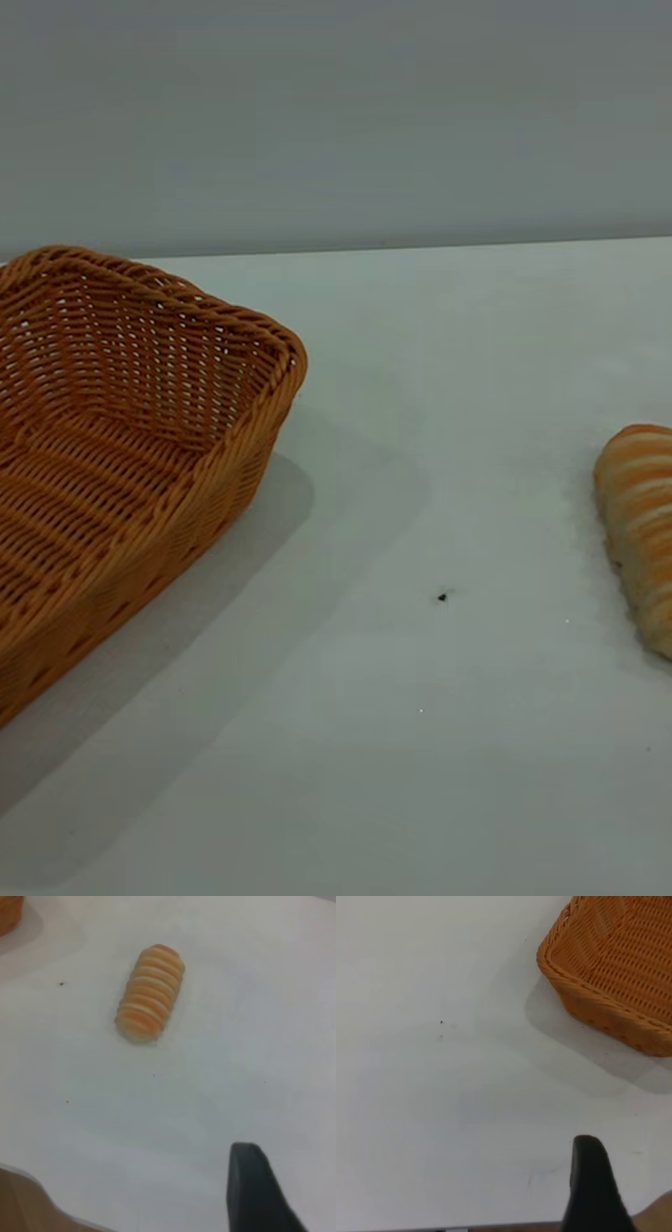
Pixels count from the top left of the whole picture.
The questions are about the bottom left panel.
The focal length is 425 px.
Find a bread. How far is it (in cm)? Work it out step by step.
Location: (150, 994)
Opposite edges: (126, 984), (174, 1003)
Apparent span = sqrt((174 - 126)**2 + (1003 - 984)**2) = 52 px
Real span ~ 6.3 cm
Distance = focal length * real span / apparent span = 425 * 6.3 / 52 = 51.5 cm
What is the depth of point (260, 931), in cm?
63.8
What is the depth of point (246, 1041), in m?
0.529
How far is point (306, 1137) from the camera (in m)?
0.467
